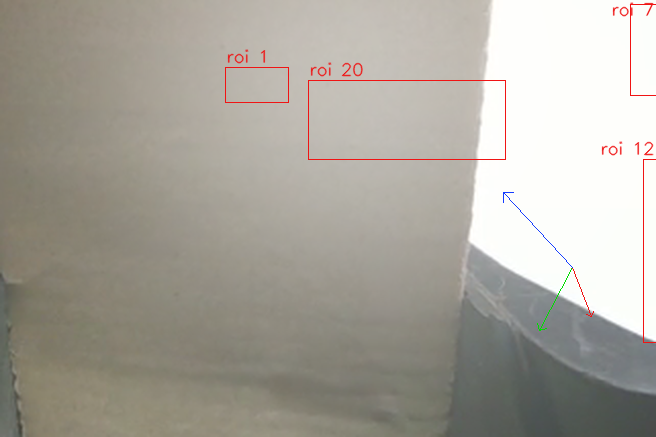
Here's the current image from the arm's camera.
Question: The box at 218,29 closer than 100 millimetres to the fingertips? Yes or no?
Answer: yes

